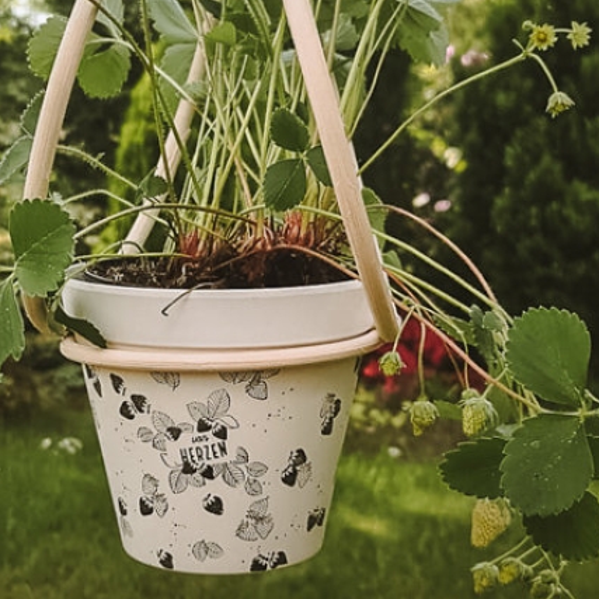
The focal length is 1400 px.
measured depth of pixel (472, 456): 719 millimetres
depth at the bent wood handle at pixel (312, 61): 695 millimetres
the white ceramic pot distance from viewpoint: 777 millimetres
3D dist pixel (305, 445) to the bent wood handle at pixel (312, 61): 237 millimetres
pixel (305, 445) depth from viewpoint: 803 millimetres
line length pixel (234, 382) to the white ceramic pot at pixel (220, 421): 25 millimetres
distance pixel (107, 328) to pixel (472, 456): 210 millimetres
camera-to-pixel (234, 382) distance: 769 millimetres
